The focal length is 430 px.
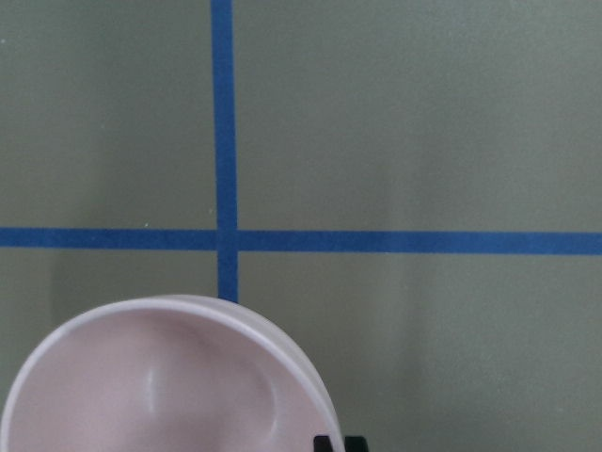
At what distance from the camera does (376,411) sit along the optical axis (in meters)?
0.206

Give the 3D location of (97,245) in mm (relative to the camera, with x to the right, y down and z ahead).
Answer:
(-99, 10, 212)

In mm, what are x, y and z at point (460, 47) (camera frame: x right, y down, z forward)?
(70, -78, 190)

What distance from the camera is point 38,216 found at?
0.213m

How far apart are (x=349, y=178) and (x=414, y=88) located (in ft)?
0.161

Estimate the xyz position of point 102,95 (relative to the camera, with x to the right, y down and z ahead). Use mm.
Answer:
(-95, -62, 207)

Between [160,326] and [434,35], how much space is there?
0.572ft

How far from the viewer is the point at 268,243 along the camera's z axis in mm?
205

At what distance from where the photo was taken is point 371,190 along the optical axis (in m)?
0.200

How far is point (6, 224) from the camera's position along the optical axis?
21.5 cm

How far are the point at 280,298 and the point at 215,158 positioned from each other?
7.2cm

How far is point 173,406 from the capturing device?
0.660 feet

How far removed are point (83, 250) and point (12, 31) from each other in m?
0.110

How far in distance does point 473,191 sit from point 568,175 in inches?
1.63

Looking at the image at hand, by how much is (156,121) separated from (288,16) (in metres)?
0.078

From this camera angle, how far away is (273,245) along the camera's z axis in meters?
0.205

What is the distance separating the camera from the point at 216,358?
0.198 m

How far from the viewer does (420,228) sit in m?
0.199
